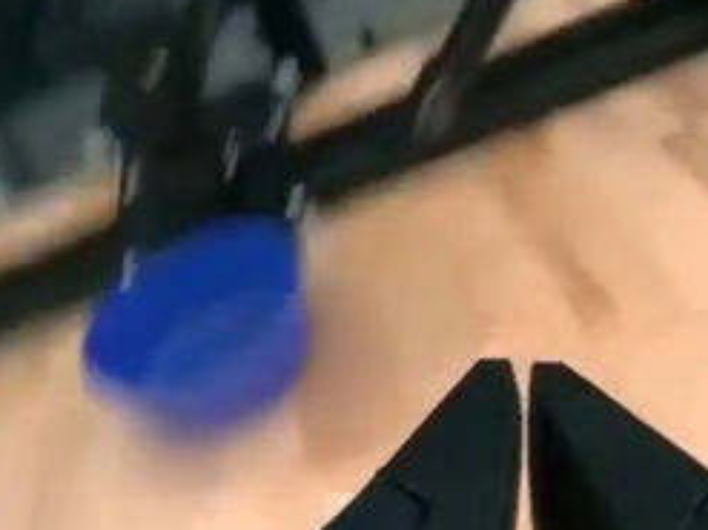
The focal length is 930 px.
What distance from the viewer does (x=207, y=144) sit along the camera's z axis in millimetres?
552

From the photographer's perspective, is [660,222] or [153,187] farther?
[153,187]

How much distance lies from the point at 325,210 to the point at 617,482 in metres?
0.528

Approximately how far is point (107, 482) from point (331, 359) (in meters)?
0.126

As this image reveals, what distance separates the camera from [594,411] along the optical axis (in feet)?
0.292

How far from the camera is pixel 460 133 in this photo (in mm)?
587

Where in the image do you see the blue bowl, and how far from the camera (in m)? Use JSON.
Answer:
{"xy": [199, 319], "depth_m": 0.534}

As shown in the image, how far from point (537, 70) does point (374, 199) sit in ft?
0.454

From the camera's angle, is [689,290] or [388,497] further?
[689,290]

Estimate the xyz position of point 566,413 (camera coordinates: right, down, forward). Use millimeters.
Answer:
(21, 14, 89)

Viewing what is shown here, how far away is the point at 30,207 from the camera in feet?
2.390

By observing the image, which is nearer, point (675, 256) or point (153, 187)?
point (675, 256)

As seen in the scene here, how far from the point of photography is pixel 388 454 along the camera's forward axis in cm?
42.0

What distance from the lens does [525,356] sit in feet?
1.424

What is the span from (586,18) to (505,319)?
0.280 metres

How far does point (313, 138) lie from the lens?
24.54 inches

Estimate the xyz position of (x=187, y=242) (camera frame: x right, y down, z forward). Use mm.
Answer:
(-98, -14, 561)

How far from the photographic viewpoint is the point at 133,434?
49.9cm
